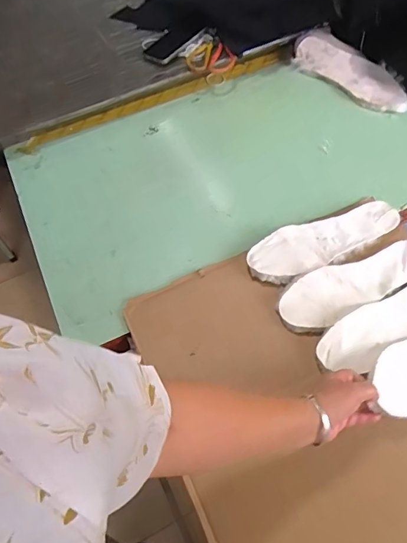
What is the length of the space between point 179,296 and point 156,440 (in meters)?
0.392

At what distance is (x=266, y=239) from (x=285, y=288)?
0.095 meters

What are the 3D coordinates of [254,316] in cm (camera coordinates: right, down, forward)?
(8.1, 7.0, 69.2)

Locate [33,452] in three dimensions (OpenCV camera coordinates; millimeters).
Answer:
(-84, 90, 218)

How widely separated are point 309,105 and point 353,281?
1.450ft

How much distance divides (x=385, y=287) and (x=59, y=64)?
0.905 metres

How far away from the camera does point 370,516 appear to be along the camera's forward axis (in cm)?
54.7

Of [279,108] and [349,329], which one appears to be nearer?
[349,329]

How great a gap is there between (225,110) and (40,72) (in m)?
0.471

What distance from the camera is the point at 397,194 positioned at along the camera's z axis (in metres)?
0.794

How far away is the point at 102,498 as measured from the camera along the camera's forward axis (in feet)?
0.841

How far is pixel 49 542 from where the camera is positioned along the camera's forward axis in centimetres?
22.1

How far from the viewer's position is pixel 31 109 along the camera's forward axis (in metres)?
1.175

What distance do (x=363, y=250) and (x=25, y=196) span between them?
676 mm

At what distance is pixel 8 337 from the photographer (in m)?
0.226

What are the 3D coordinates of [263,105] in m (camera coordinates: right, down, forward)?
(0.130, -0.356, 0.940)

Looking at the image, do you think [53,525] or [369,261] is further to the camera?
[369,261]

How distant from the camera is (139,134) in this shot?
959mm

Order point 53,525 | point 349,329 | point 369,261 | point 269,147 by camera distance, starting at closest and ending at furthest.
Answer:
point 53,525 → point 349,329 → point 369,261 → point 269,147

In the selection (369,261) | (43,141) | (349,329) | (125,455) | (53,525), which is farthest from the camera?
(43,141)

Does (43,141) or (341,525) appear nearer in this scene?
(341,525)

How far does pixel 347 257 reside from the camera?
719 mm

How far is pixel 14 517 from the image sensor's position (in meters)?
0.205
